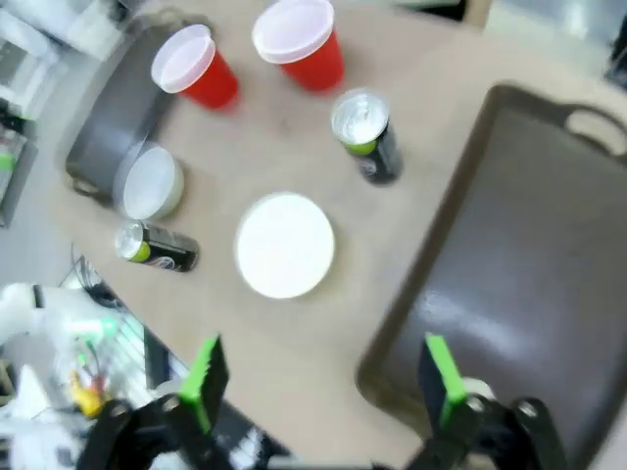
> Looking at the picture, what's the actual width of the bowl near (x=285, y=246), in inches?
around 4.6in
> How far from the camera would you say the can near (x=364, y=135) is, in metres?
around 0.294m
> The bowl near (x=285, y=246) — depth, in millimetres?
around 392mm
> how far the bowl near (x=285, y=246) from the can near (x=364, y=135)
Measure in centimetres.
around 15.7cm
